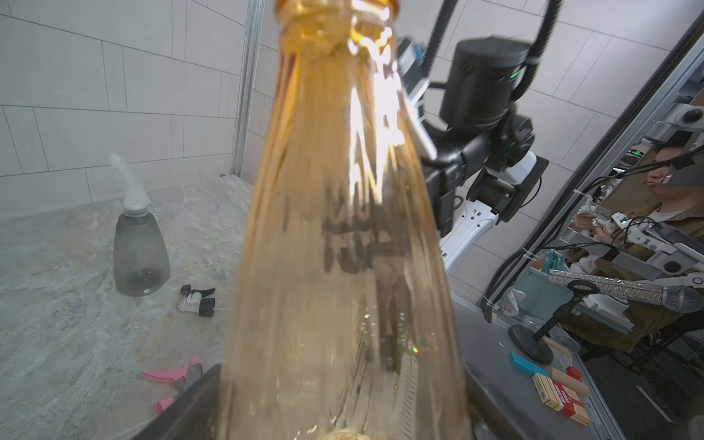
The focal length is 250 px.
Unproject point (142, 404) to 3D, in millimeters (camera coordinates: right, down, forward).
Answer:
(-262, 214, 323)

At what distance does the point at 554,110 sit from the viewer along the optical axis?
0.596 meters

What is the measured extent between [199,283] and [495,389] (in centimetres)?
54.3

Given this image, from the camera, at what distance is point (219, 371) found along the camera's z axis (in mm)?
77

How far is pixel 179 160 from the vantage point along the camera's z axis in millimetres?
744

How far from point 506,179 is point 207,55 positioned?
80.1 centimetres

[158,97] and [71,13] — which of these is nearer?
[71,13]

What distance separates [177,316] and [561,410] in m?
0.819

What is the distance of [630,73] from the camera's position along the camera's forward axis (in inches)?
21.06

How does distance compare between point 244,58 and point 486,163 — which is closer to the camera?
point 486,163

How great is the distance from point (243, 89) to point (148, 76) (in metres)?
0.287

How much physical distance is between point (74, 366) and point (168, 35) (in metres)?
0.665

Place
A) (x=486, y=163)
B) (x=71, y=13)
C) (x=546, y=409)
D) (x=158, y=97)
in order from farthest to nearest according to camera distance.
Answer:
1. (x=158, y=97)
2. (x=546, y=409)
3. (x=71, y=13)
4. (x=486, y=163)

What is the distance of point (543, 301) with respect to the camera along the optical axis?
2.620ft

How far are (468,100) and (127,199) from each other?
48.0cm

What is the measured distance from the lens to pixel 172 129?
0.690 m

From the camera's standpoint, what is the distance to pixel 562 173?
24.79 inches

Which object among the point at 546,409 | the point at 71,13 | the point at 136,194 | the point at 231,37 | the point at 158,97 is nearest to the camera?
the point at 136,194

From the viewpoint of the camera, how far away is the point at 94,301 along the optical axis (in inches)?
15.88

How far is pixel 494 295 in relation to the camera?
0.759 meters

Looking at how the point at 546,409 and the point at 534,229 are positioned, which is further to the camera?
the point at 534,229

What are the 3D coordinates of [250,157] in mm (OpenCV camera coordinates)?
(-342, -256, 923)

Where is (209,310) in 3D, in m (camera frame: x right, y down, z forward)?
(-0.242, 0.135, 0.450)
